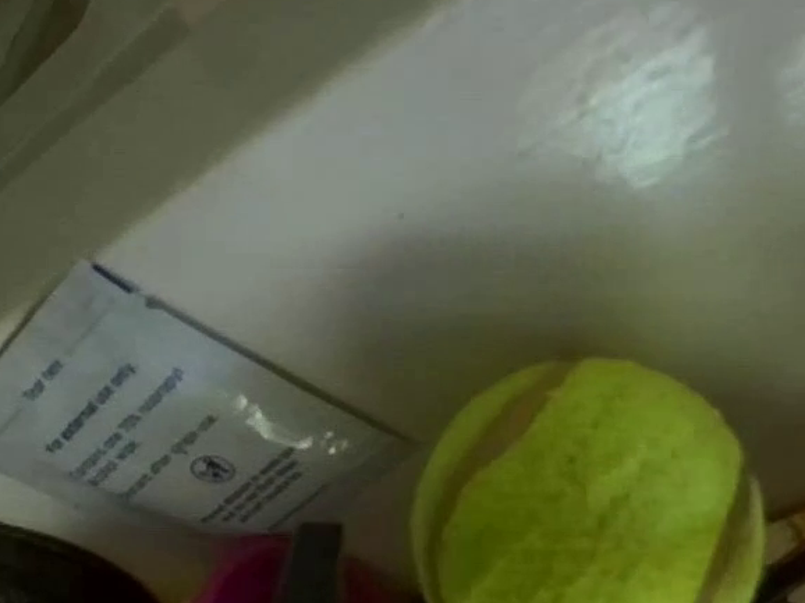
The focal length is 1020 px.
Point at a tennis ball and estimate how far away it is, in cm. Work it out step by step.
Location: (588, 532)
Edges: (410, 534), (766, 534)
Size in pixels = 766 − 410 = 356 px
Physical size ≈ 6.1 cm
Distance = focal length × physical size / size in pixels = 1020 × 6.1 / 356 = 17.5 cm
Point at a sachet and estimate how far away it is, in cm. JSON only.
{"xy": [169, 405], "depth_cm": 20.4}
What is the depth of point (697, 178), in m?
0.17
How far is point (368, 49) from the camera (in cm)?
14.9
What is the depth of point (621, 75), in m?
0.15
